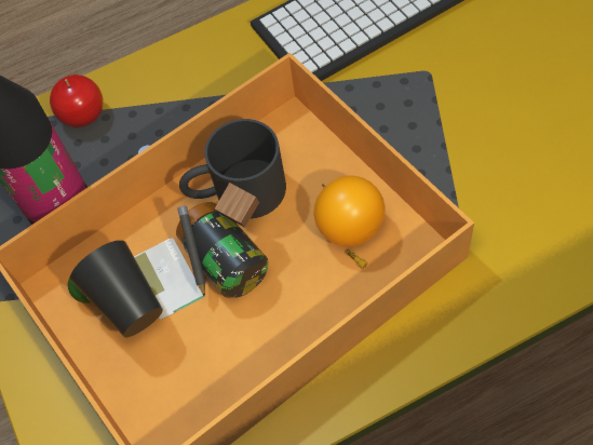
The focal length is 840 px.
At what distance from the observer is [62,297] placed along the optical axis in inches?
36.17

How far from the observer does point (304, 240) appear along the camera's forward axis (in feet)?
3.044

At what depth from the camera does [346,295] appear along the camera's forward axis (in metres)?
0.890

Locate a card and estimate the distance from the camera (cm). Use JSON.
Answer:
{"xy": [169, 277], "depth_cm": 91.9}

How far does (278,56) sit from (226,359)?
402 millimetres

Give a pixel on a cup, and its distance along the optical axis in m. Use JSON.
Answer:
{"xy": [118, 287], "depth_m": 0.824}

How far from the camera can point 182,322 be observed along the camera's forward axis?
891 millimetres

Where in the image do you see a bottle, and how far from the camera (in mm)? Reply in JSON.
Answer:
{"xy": [9, 129], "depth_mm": 791}

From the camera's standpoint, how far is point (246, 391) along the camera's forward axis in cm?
84.6

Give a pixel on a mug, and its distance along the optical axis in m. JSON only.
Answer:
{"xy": [242, 159], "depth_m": 0.979}

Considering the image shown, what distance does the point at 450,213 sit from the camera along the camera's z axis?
85.9cm

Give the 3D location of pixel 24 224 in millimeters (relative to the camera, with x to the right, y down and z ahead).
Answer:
(-317, 2, 975)

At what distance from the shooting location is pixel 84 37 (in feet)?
6.930

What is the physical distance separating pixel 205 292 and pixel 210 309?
21mm

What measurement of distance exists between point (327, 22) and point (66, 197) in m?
0.402

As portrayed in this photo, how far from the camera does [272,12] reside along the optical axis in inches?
42.77

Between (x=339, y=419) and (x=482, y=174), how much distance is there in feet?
1.069

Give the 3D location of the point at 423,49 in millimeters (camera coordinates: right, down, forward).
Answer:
(159, -216, 1052)
